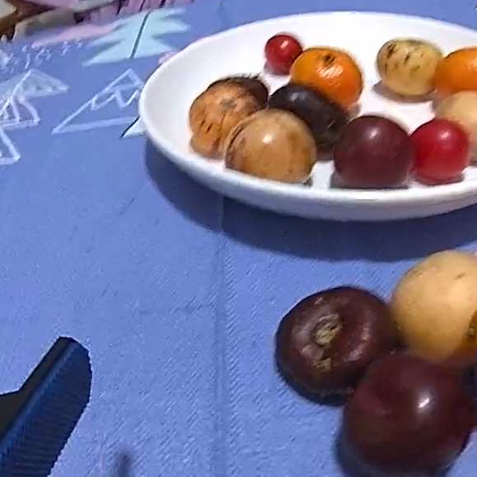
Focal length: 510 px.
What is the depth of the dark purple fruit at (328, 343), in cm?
17.7
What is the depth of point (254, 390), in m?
0.17
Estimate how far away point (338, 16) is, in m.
0.39
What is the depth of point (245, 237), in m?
0.24
